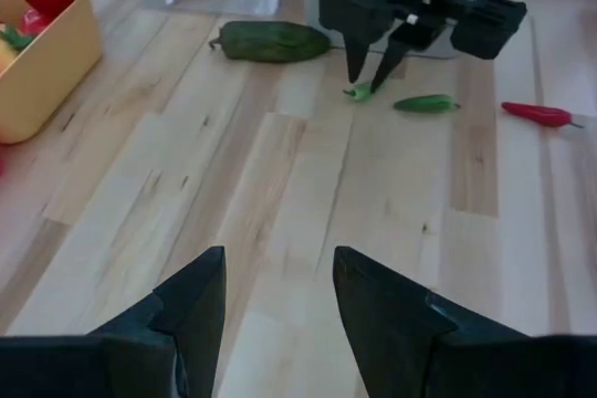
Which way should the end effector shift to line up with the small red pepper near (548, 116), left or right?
Right.

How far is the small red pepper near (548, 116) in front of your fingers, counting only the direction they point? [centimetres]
24.1 cm.

